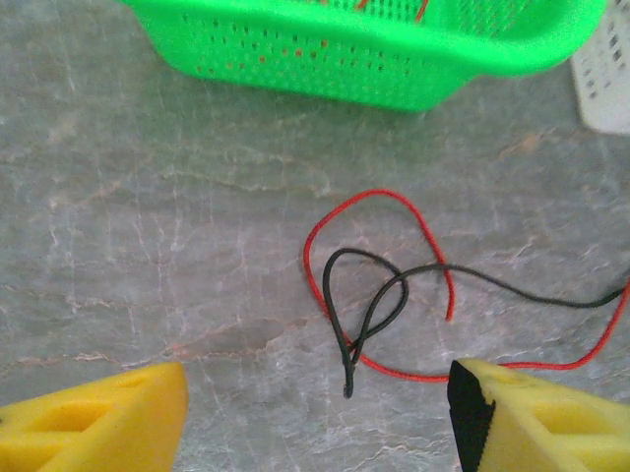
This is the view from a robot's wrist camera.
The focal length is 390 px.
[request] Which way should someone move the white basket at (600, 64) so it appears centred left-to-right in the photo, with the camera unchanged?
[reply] left
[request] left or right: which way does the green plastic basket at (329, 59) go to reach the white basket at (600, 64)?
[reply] right
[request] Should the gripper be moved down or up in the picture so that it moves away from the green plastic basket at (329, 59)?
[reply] down
